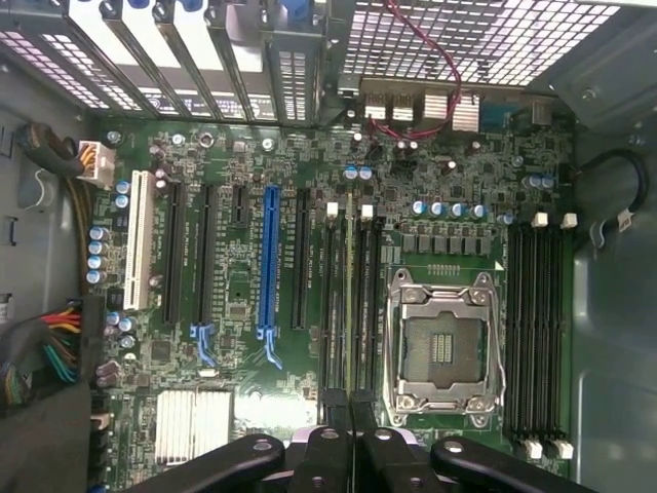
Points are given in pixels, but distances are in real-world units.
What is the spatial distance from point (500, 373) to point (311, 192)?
0.562 ft

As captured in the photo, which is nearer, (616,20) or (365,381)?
(616,20)

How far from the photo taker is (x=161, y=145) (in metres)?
0.263

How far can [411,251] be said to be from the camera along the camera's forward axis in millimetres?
267

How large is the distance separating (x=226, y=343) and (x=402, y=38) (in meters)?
0.202

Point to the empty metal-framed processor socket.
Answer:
(442,344)

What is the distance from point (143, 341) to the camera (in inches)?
10.07

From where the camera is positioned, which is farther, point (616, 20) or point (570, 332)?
point (570, 332)

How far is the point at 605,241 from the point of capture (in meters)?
0.251

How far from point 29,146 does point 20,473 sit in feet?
0.496

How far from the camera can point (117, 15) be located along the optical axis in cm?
15.8

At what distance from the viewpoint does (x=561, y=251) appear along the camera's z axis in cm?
27.0

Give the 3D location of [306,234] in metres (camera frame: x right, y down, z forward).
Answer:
(-0.014, -0.011, 0.263)

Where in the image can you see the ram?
(350, 308)

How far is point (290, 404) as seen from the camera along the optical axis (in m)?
0.259

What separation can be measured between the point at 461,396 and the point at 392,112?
18.9cm

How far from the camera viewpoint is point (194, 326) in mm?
247

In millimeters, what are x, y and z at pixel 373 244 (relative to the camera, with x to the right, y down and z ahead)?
(30, -4, 265)

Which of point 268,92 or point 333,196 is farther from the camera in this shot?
point 333,196
